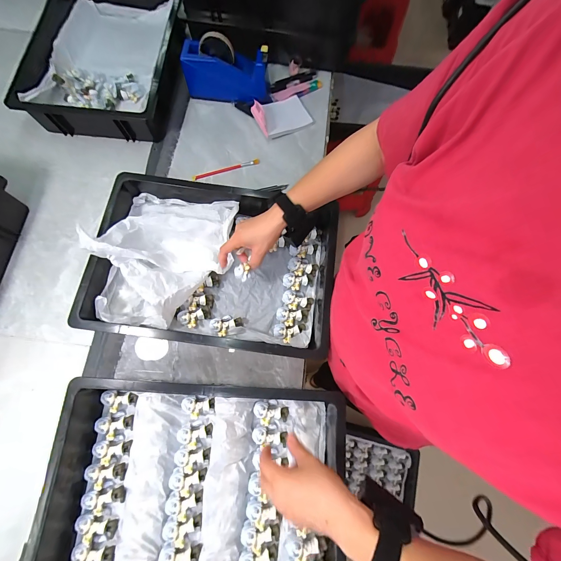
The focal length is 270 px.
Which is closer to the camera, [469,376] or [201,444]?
[469,376]

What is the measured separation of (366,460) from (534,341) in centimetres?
107.3

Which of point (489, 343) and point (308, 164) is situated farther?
point (308, 164)

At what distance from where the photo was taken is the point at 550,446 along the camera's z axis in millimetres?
156

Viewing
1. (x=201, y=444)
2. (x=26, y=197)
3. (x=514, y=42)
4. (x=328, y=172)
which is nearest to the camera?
(x=514, y=42)

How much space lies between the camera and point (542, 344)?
6.22 inches

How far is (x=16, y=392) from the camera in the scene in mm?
512

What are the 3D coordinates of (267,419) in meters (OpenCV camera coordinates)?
(-0.024, 0.250, 0.476)

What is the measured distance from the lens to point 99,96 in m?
0.63

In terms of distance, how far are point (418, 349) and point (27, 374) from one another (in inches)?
27.25

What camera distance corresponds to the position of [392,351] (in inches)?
9.77

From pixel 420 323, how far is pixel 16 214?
781mm

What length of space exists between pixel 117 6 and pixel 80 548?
109.7cm

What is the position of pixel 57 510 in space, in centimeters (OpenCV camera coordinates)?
(-36.9, 38.0, 43.8)

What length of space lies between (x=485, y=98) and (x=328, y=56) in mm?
631

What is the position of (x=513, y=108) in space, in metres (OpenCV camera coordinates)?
(0.148, -0.110, 0.169)

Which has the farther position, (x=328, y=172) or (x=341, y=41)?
(x=341, y=41)

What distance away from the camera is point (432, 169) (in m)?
0.22

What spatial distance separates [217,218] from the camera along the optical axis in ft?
1.74

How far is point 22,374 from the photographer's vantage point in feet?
1.71

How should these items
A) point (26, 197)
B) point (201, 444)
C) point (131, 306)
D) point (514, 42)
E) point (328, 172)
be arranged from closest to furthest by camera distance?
point (514, 42) → point (328, 172) → point (201, 444) → point (131, 306) → point (26, 197)

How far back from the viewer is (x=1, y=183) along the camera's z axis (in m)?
0.53

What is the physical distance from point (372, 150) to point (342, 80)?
680 millimetres
